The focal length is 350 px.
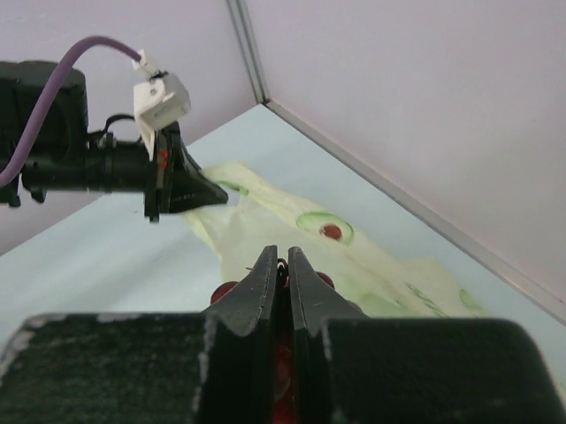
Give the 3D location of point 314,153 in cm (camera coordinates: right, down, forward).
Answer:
(6.4, -11.7, 70.2)

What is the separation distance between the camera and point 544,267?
1.422ft

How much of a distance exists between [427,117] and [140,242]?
1.733 feet

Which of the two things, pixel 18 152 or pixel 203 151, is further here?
pixel 203 151

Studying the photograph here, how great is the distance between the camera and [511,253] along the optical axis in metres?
0.467

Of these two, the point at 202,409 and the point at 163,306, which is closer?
the point at 202,409

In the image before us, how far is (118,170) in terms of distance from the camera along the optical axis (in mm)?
340

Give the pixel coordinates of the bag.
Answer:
[354,256]

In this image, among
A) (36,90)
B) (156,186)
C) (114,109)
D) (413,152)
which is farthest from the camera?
(114,109)

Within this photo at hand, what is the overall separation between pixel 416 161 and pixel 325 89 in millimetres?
218

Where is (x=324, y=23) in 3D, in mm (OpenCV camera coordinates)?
(65, -291, 534)

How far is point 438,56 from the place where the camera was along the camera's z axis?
0.396 m

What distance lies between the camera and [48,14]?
56.2 cm

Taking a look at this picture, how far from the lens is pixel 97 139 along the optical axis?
33.0cm

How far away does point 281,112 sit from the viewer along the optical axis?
814 millimetres

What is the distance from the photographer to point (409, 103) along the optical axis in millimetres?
477

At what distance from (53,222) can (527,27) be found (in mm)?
879

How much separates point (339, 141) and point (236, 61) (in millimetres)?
317
